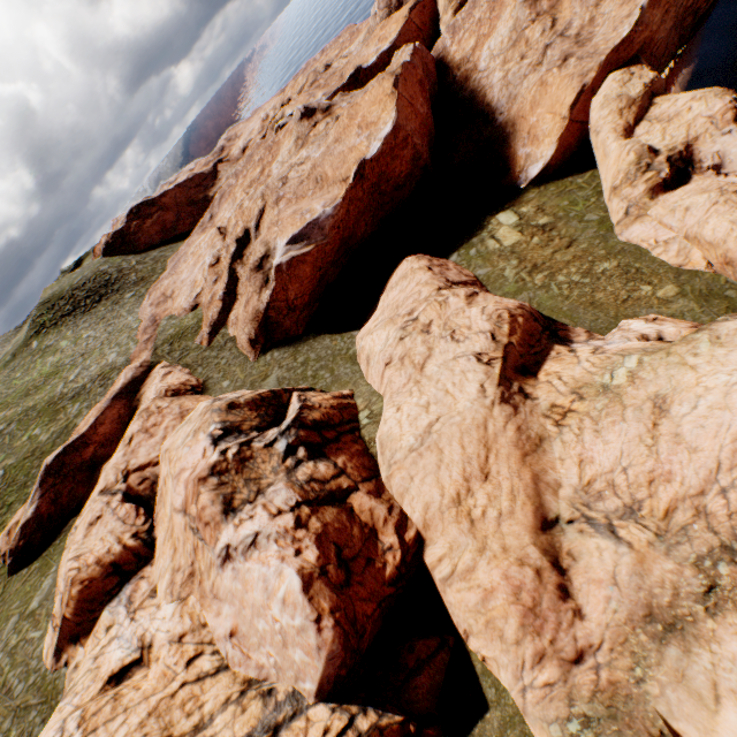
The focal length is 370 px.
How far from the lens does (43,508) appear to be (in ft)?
88.5

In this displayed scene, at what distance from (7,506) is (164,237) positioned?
4716 centimetres

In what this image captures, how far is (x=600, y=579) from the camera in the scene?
12.3m

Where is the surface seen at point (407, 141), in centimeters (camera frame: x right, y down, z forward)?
(335, -1977, 3203)

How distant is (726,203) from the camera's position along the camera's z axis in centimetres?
1873

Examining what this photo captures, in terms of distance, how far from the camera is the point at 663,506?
11711 millimetres

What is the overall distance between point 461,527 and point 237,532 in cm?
924

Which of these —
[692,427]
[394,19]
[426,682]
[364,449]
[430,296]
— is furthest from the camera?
[394,19]

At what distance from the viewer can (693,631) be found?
34.2 feet

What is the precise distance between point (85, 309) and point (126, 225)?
17.6 metres

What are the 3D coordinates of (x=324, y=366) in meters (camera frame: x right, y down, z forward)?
(-3.26, -0.13, 27.06)

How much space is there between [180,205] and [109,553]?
60414 millimetres

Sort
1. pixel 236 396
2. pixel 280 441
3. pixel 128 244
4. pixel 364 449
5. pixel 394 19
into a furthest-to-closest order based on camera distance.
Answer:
1. pixel 128 244
2. pixel 394 19
3. pixel 236 396
4. pixel 364 449
5. pixel 280 441

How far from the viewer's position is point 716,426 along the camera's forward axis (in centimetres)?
1088

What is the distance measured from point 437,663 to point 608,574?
678 centimetres

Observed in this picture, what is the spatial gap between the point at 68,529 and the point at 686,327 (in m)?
39.7

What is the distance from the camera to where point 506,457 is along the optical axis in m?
15.3

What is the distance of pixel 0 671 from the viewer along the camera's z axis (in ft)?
65.1

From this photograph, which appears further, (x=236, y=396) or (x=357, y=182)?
(x=357, y=182)

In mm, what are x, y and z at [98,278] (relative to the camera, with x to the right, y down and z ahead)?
(-39663, -13278, 54125)

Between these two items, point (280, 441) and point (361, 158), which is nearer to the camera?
point (280, 441)

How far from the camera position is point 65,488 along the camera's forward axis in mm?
27859

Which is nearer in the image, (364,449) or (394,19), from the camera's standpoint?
(364,449)
